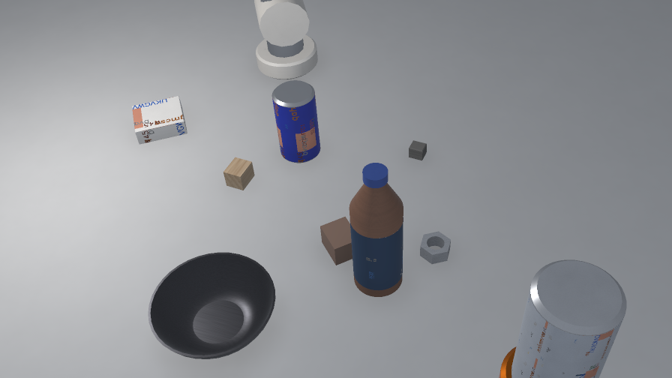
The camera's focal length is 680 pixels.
Does the box near (159,120) lie beyond 90 cm of the camera? (Y/N)
Answer:
Y
I'd like the distance from the camera to the nut near (433,253). Use a full sentence.
Answer:
The camera sees the nut near (433,253) at a depth of 93.0 cm.
Checking: how far is the spot at (325,240) from my camera right now? Use a full sentence.
Answer:
In camera coordinates, the spot at (325,240) has a depth of 96.0 cm.
Checking: how far is the bottle near (376,234) from my camera right now? Use a full sentence.
Answer:
In this image, the depth of the bottle near (376,234) is roughly 82.0 cm.
does the can near (568,322) sit closer to the lens than the spot at (275,214) does
(Y/N)
Answer:
Y
Which one is deeper in the image, the spot at (400,240) or the spot at (352,128)? Use a full sentence.
Answer:
Measured from the camera, the farther of the spot at (352,128) and the spot at (400,240) is the spot at (352,128).
The spot at (289,235) is how far from the camera? Use a full sentence.
Answer:
In this image, the depth of the spot at (289,235) is roughly 99.6 cm.
